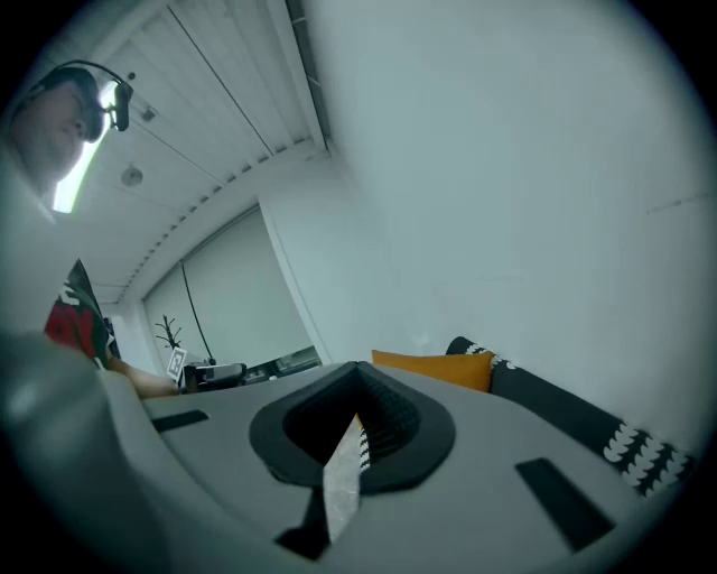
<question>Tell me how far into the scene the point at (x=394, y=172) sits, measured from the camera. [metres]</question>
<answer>The point at (x=394, y=172) appears at a camera distance of 0.695 metres.</answer>
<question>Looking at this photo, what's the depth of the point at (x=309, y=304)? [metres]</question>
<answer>The point at (x=309, y=304) appears at a camera distance of 1.632 metres.</answer>
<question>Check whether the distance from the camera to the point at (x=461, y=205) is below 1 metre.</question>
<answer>yes</answer>
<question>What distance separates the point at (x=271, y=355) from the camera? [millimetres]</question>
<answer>The point at (x=271, y=355) is at a depth of 1794 millimetres.</answer>
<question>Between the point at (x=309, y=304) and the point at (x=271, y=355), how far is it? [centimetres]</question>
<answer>The distance separating the point at (x=271, y=355) and the point at (x=309, y=304) is roughly 87.0 centimetres.</answer>
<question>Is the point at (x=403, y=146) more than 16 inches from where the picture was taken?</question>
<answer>yes</answer>
